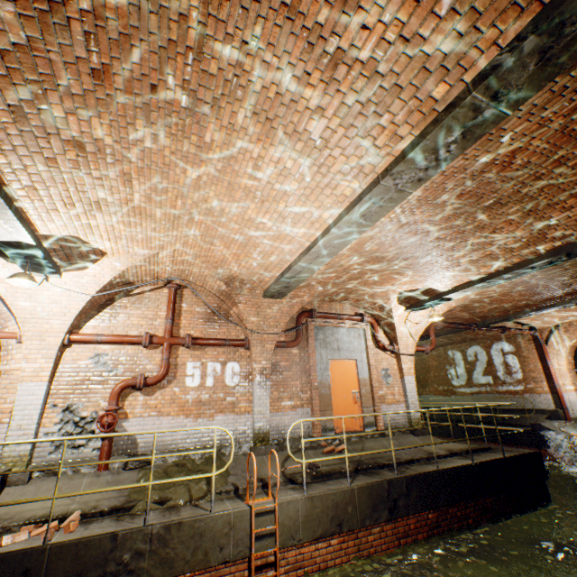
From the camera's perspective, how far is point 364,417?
8898 millimetres

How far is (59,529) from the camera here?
174 inches

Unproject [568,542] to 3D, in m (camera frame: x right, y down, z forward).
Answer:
(10.69, 9.69, 11.02)

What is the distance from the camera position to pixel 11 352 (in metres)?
6.11

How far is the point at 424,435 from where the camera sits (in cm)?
934

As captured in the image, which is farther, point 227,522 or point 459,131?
point 227,522

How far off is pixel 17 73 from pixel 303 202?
10.9 feet

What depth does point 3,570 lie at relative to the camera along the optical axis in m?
3.70

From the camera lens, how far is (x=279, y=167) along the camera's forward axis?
3920 mm

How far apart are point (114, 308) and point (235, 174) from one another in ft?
17.3

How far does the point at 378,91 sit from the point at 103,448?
796cm

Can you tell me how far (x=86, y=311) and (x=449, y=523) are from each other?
962 cm

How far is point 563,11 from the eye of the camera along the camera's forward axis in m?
2.08

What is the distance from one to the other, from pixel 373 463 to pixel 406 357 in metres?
4.10

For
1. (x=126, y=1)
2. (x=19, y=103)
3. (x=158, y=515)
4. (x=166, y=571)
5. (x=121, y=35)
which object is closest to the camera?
(x=126, y=1)

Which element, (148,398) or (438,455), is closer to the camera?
(148,398)

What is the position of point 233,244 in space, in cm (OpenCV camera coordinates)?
(-113, -89, 587)

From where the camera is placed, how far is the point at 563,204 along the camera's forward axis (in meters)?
5.01

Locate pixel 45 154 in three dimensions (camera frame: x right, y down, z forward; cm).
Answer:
(-288, -159, 342)

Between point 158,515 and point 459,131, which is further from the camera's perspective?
point 158,515

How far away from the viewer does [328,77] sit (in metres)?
2.84

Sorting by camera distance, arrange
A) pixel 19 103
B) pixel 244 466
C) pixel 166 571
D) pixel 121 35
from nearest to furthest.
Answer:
1. pixel 121 35
2. pixel 19 103
3. pixel 166 571
4. pixel 244 466

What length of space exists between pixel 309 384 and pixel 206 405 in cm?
302
